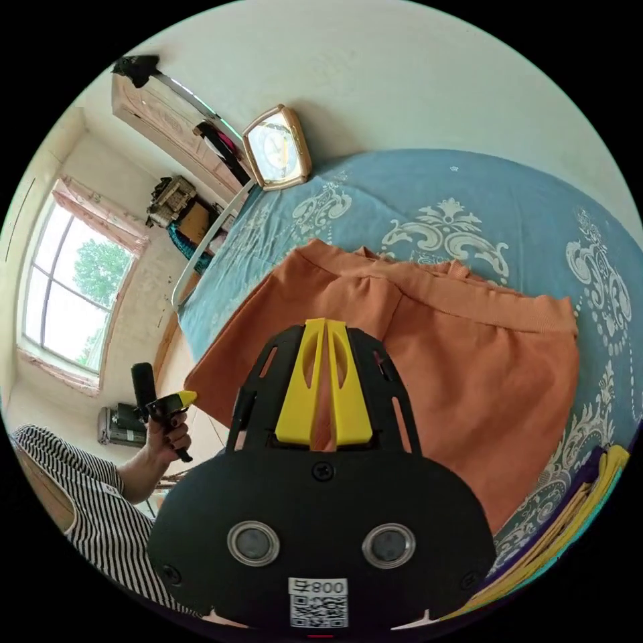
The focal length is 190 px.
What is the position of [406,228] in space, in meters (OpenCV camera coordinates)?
(0.190, -0.225, 0.375)

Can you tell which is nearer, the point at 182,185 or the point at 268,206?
the point at 268,206

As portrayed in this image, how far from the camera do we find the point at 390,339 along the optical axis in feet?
0.903

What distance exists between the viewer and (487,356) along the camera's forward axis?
7.83 inches

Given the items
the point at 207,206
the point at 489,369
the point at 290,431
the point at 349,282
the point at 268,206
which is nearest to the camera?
the point at 290,431

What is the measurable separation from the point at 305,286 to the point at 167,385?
3463 mm

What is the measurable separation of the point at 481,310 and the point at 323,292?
0.940ft

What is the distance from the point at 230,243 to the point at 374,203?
804mm

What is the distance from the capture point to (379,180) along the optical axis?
0.472m

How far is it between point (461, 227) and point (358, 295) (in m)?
0.282

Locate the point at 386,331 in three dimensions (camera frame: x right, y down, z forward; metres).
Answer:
(0.096, 0.007, 0.280)

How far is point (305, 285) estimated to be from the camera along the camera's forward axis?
392 mm

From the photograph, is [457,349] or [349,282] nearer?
[457,349]

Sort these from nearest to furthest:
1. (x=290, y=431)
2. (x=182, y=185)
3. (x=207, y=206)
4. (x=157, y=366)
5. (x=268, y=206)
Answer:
(x=290, y=431)
(x=268, y=206)
(x=182, y=185)
(x=207, y=206)
(x=157, y=366)

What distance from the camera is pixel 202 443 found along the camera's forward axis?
1419mm

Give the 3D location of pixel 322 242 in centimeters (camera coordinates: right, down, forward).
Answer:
(-0.4, -19.5, 41.0)

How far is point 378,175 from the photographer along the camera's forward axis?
1.582 feet

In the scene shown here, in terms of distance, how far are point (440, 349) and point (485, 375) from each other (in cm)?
7.7

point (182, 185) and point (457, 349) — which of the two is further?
point (182, 185)

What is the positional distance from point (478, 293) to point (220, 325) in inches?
29.18

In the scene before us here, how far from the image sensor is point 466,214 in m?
0.302

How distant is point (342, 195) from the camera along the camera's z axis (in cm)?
53.6

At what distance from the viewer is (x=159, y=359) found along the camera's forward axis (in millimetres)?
2829
